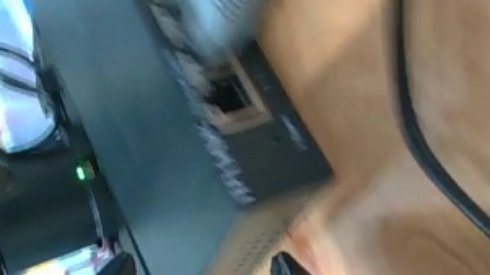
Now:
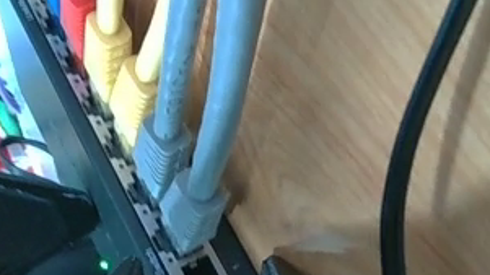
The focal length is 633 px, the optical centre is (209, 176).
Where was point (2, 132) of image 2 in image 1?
out of view
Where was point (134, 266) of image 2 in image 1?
on the gripper
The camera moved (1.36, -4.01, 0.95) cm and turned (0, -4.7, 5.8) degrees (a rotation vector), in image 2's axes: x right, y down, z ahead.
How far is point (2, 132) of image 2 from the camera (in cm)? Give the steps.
In image 1: out of view, so can't triangulate
Depth ≈ 82.5 cm
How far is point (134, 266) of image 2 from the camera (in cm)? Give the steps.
In image 1: it moves with the camera, so can't triangulate
Depth ≈ 12.9 cm
